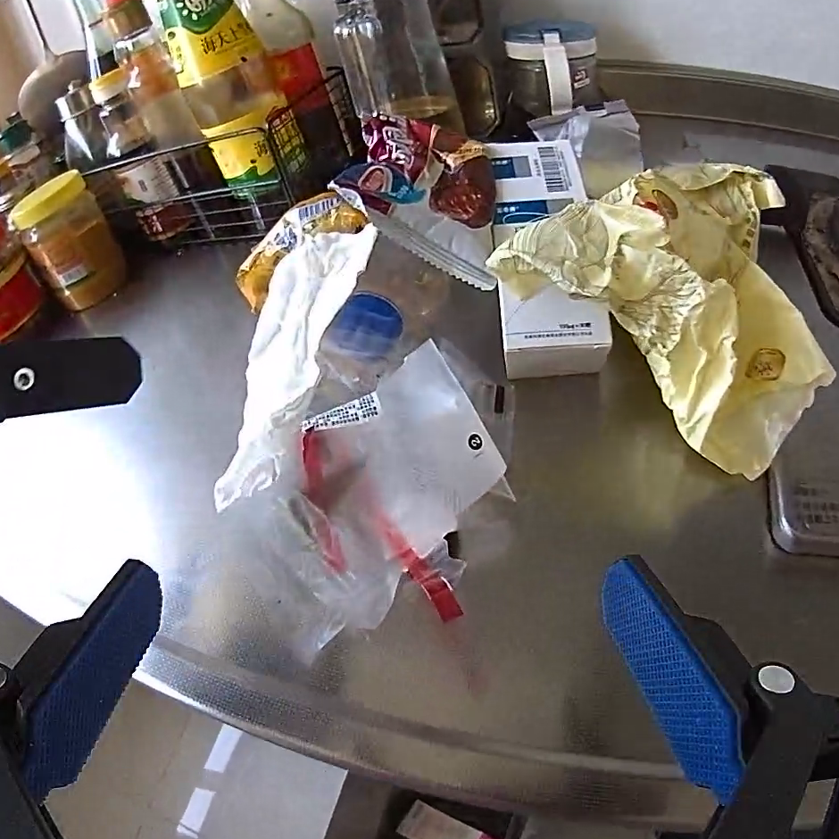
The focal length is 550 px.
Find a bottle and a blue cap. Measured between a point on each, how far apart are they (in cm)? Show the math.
Bottle: pixel (217, 53), depth ≈ 29.5 cm
Blue cap: pixel (366, 327), depth ≈ 24.7 cm
Gap across the image ≈ 22.2 cm
Depth gap = 29.5 − 24.7 = 4.8 cm
Total distance = √(gap across the image² + depth gap²) = √(22.2² + 4.8²) = 22.7 cm
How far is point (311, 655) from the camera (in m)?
0.184
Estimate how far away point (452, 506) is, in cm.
18.6
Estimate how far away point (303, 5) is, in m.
0.376
